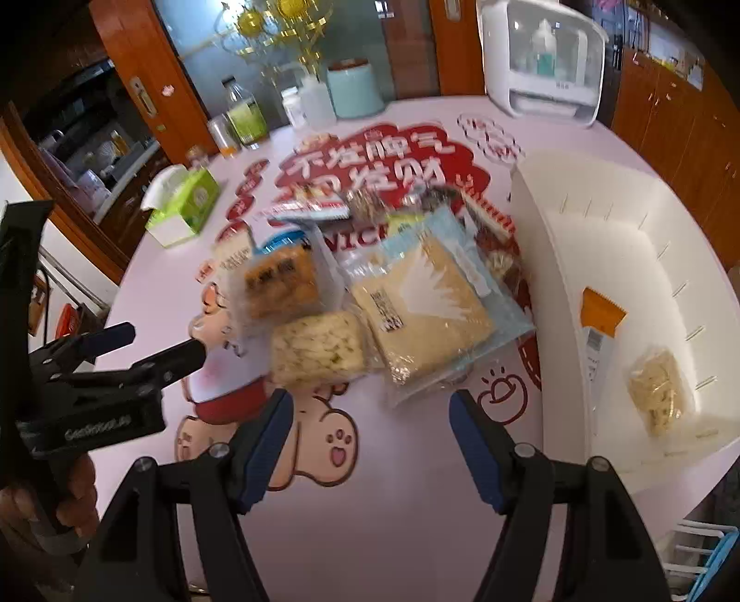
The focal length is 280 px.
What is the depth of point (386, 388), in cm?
22.6
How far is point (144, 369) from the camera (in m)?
0.10
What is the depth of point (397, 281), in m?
0.24
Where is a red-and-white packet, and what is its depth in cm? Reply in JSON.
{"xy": [314, 208], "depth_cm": 26.6}
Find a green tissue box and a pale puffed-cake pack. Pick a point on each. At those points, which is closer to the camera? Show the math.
Green tissue box: pixel (185, 203), depth ≈ 36.2 cm
Pale puffed-cake pack: pixel (319, 351), depth ≈ 22.5 cm
Compare the depths: 22.5 < 36.2
Answer: pale puffed-cake pack
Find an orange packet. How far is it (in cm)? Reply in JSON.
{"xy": [601, 310], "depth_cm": 20.1}
